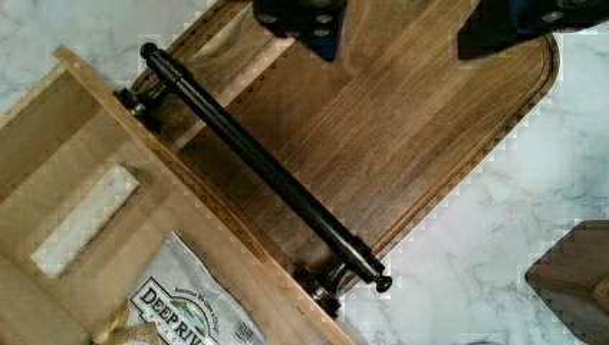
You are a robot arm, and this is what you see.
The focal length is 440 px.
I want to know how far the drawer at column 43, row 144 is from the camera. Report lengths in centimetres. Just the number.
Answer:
43.0
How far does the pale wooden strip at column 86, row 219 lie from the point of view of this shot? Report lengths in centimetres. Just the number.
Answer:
39.7
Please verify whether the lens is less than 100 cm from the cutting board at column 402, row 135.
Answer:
Yes.
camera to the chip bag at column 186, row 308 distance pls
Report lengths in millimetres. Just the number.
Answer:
396
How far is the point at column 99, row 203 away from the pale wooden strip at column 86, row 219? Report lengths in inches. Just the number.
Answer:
0.7
